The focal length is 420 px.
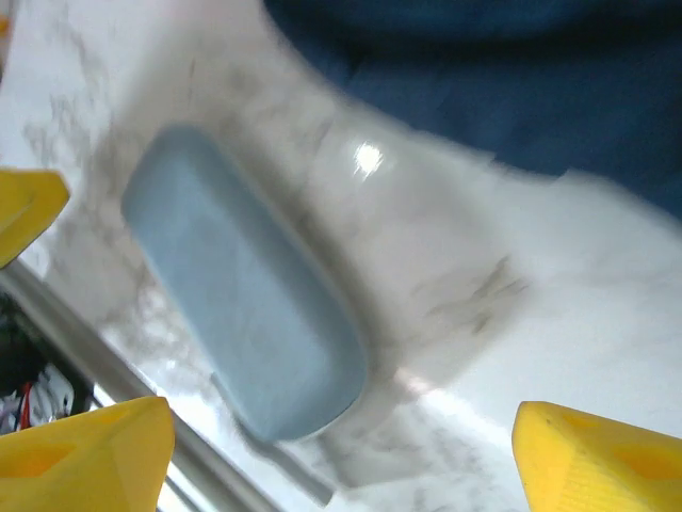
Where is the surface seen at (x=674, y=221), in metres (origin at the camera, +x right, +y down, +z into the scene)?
(0.112, -0.013, 0.140)

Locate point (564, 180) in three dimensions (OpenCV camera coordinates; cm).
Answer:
(8.5, -3.0, 15.8)

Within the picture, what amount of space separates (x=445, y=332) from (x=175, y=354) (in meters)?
0.186

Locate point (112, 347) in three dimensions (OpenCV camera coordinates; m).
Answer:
(-0.174, 0.067, 0.318)

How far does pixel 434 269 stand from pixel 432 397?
5.8 centimetres

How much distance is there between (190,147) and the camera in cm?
21.3

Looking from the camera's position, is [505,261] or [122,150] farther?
[122,150]

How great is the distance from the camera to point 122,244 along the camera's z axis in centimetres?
30.5

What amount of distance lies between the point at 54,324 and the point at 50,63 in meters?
0.221

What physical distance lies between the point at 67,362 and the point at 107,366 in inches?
2.28

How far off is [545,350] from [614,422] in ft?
0.300

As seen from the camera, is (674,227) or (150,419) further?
(674,227)

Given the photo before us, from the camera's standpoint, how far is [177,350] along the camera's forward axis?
27.8 cm

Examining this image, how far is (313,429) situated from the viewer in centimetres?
19.0

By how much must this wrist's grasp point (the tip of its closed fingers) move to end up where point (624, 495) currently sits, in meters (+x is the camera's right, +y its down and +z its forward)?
(0.039, -0.003, -0.034)

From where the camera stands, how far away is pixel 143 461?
82mm

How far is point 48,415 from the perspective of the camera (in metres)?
0.359

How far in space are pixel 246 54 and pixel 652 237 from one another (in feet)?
0.708

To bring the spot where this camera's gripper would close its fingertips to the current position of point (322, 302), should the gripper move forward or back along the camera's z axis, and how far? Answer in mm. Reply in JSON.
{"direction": "forward", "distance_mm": 93}

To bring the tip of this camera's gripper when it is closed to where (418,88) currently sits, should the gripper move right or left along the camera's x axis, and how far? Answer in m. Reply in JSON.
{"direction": "right", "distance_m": 0.024}

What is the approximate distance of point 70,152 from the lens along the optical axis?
33.6 cm

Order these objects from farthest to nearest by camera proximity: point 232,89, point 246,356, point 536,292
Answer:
point 232,89, point 246,356, point 536,292

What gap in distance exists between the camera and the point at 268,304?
0.189m

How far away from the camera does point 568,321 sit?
0.524 ft

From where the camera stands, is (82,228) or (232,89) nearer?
(232,89)

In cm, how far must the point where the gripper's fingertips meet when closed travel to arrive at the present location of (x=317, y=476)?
15.2

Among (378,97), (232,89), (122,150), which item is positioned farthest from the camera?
(122,150)
